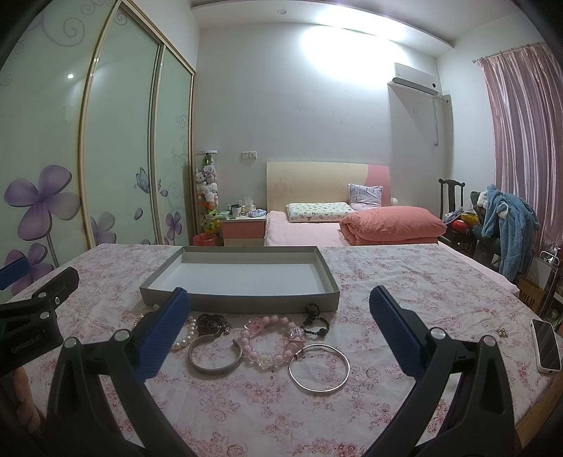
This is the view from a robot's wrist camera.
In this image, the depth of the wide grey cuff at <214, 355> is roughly 0.22m.
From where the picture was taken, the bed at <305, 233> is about 1.71m away.
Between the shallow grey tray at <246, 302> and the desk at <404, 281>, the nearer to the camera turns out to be the shallow grey tray.
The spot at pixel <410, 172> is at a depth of 2.42m.
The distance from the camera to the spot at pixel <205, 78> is 2.06m.
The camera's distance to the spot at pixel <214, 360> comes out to 0.22m.
